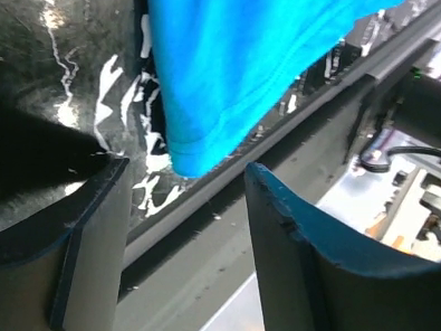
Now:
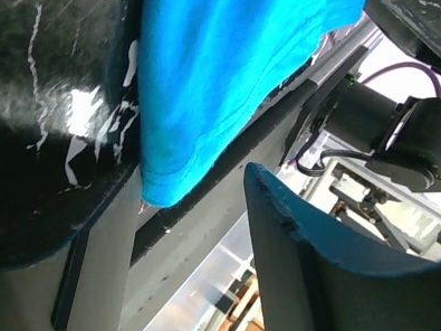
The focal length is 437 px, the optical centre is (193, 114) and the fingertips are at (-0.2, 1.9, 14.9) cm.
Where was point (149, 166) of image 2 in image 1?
[171, 135]
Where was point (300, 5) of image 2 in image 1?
out of view
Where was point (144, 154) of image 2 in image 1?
[166, 124]
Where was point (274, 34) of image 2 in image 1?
[291, 9]
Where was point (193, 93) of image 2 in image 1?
[211, 66]
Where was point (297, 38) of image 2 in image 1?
[325, 18]
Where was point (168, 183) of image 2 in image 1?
[193, 152]
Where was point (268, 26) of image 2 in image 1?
[280, 0]
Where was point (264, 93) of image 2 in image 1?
[294, 72]
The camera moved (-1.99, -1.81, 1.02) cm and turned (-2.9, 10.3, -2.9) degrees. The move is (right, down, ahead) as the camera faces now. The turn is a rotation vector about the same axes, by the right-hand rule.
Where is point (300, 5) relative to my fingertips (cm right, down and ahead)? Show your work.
Match in image 1: out of view, so can't triangulate
Depth ~ 18.0 cm
Right of the camera = (x - centre x) * depth / focal length = (300 - 193) * 18.0 / 437 = 4.4 cm
Down from the camera = (y - centre y) * depth / focal length = (5 - 114) * 18.0 / 437 = -4.5 cm
Offset = (right, down, depth) - fingertips = (4.4, -4.5, 18.0) - (-0.2, 1.9, 14.9) = (4.6, -6.4, 3.1) cm
Between the fingers? no
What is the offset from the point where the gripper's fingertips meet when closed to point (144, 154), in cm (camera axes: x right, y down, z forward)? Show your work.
Match in image 1: (166, 124)
Lens distortion: small
Without the rotation = (166, 124) rotated by (2.9, -10.3, 2.9) degrees = (85, 98)
Parallax in x = 85 - 144 = -59 px
Pixels from centre = 85 - 193 = -108 px
Depth = (focal length * move right - pixels from centre * move ahead) / parallax = (437 * (-1.99) - (-108) * 1.02) / (-59) = (-869.63 - (-110.16)) / (-59) = -759.47 / (-59) = 12.9 cm
Right of the camera = (x - centre x) * depth / focal length = (144 - 193) * 12.9 / 437 = -1.4 cm
Down from the camera = (y - centre y) * depth / focal length = (154 - 114) * 12.9 / 437 = 1.2 cm
Offset = (right, down, depth) - fingertips = (-1.4, 1.2, 12.9) - (-0.2, 1.9, 14.9) = (-1.2, -0.7, -2.0) cm
Between the fingers? no
